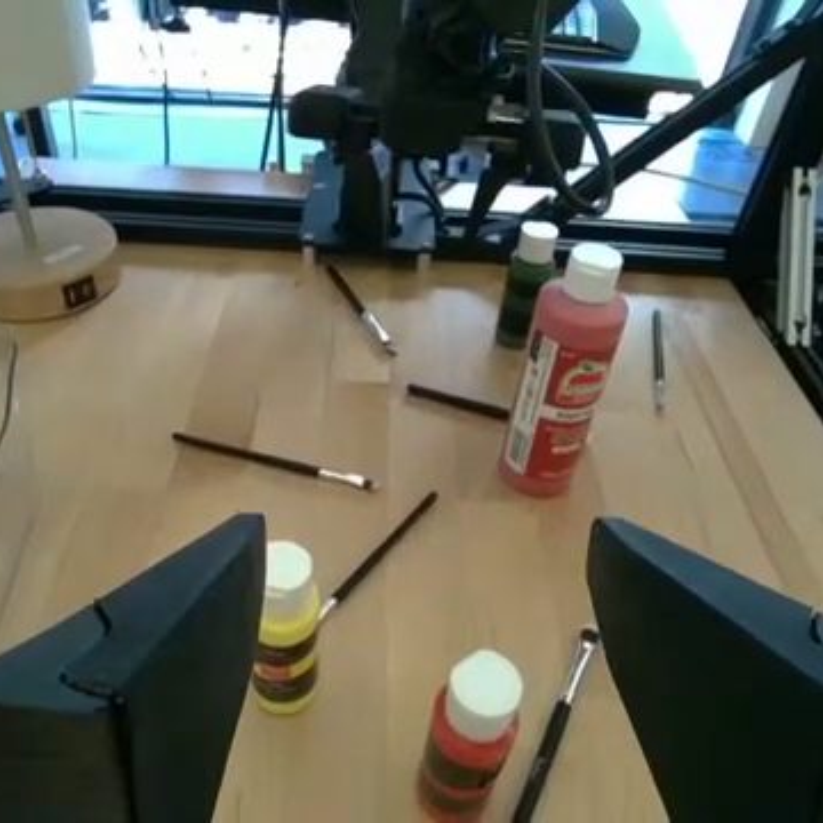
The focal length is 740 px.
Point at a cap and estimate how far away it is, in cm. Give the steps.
Position in the image: (483, 689)
Edge pixels: (472, 740), (494, 651)
Apparent size = √((494 − 472)² + (740 − 651)²) = 92 px
Real size ≈ 3.3 cm
Distance from the camera = focal length × real size ÷ apparent size = 740 × 3.3 ÷ 92 = 26.5 cm
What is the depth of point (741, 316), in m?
0.66
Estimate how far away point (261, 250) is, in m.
0.70
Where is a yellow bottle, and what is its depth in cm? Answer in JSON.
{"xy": [286, 664], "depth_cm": 33.2}
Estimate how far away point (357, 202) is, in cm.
66.4
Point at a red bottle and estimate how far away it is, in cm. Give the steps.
Position in the image: (581, 312)
Edge pixels: (528, 357), (604, 382)
Apparent size = √((604 − 528)² + (382 − 357)²) = 80 px
Real size ≈ 4.5 cm
Distance from the camera = focal length × real size ÷ apparent size = 740 × 4.5 ÷ 80 = 41.6 cm
